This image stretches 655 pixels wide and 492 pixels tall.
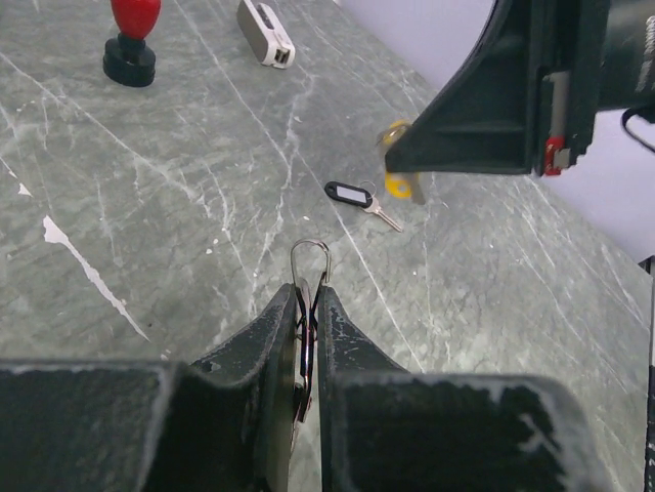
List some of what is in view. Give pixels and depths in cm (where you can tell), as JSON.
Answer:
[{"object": "black key", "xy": [358, 196], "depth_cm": 38.3}, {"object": "red-topped knob", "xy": [128, 56], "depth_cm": 32.9}, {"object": "table", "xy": [155, 205], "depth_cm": 28.1}, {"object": "yellow key", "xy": [399, 187], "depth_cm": 25.0}, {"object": "keyring", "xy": [309, 255]}]

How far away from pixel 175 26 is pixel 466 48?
467 millimetres

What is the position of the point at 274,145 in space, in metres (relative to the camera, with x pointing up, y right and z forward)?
(0.098, -0.049, 0.380)

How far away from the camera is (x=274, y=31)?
46.3 centimetres

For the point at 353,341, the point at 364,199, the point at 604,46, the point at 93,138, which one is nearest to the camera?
the point at 353,341

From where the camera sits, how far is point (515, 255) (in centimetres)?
44.9

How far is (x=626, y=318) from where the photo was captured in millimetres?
475

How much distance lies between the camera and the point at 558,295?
438mm

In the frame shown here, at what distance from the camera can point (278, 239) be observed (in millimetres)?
312

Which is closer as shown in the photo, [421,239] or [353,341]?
[353,341]

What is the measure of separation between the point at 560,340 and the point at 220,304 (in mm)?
331

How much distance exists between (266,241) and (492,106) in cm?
17.8

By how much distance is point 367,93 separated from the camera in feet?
1.753

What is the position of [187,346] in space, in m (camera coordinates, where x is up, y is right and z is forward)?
(-0.057, -0.080, 0.232)

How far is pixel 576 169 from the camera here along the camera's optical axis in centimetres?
63.7

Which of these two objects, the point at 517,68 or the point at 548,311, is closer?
the point at 517,68

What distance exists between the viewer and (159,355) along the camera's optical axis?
0.222 meters

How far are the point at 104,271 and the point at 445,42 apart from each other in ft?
2.166
